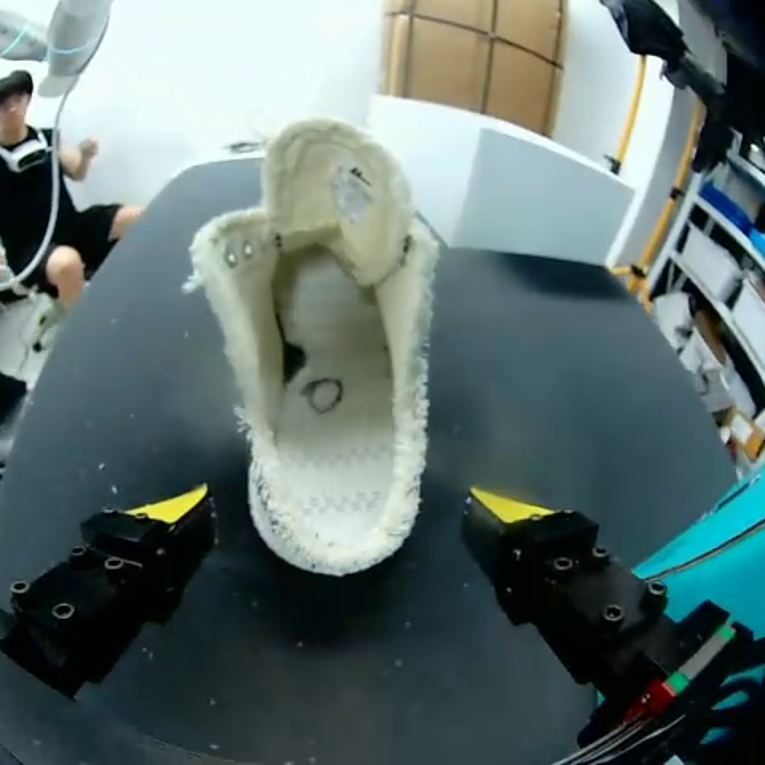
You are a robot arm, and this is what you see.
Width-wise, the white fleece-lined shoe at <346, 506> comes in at 7.9 centimetres.
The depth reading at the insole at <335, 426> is 17.1 centimetres.
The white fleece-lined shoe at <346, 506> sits 14.3 centimetres from the camera.
